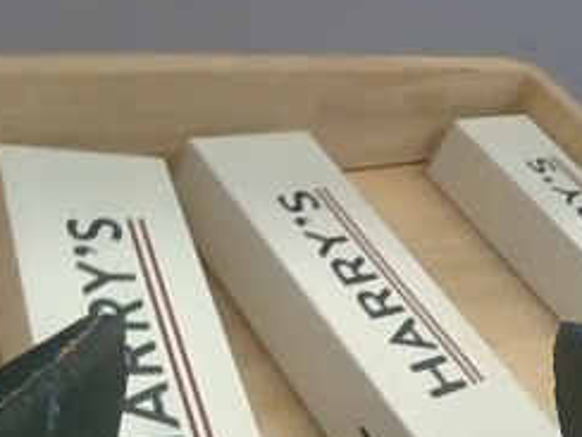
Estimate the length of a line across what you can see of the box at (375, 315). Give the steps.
True size ≈ 6.3 cm
Endpoints: (286, 378), (431, 277)
Apparent size = √((431 - 286)² + (378 - 277)²) = 177 px
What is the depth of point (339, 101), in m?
0.397
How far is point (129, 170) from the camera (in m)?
0.311
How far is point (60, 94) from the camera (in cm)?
30.7
